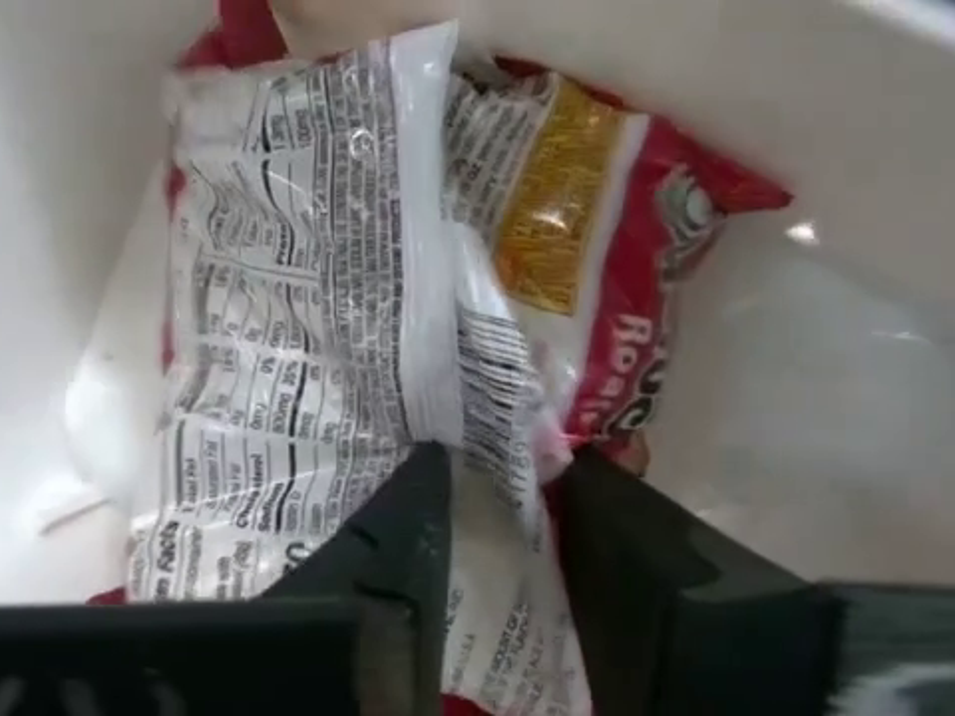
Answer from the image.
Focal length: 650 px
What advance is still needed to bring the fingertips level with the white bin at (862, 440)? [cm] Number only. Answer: 2.4
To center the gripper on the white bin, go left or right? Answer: right
